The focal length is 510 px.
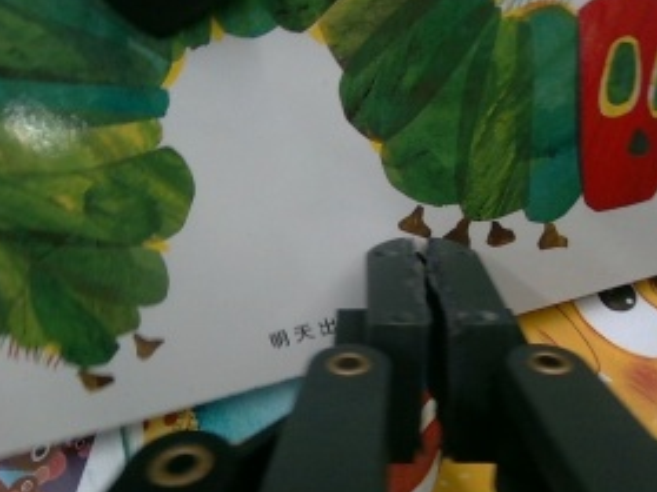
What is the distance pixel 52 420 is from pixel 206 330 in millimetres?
38

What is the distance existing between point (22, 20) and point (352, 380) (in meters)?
0.082

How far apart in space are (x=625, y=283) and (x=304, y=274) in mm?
77

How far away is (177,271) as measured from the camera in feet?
0.350

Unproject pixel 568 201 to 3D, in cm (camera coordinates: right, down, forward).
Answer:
(5.2, -1.0, 10.6)

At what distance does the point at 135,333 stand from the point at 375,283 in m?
0.056

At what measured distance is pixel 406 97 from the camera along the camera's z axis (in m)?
0.099

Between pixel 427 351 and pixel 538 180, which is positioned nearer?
pixel 427 351

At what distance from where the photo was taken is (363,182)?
9.7cm

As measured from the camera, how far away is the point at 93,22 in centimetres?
8.7

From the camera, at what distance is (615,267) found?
112mm

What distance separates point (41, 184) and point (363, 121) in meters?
0.061

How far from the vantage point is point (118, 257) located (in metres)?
0.104

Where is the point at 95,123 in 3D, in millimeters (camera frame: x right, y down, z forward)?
(-42, -22, 97)

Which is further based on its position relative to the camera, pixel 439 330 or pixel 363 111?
pixel 363 111

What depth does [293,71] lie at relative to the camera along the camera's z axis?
0.097 m

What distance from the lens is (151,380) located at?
113mm

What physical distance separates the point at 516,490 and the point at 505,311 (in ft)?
0.076

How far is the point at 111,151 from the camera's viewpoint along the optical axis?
0.098m

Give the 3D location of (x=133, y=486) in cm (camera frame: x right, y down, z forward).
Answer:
(-1.9, 2.4, 5.2)

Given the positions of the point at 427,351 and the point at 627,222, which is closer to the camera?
the point at 427,351
